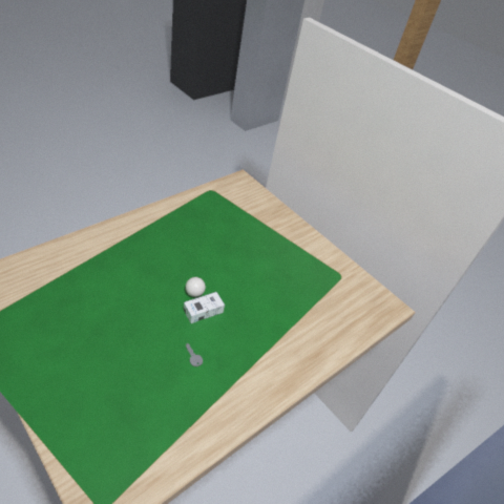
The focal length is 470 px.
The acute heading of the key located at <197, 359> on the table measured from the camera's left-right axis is 60°.
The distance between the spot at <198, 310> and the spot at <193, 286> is 55 mm.
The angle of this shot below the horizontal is 44°.
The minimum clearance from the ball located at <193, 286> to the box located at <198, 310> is 12 mm.
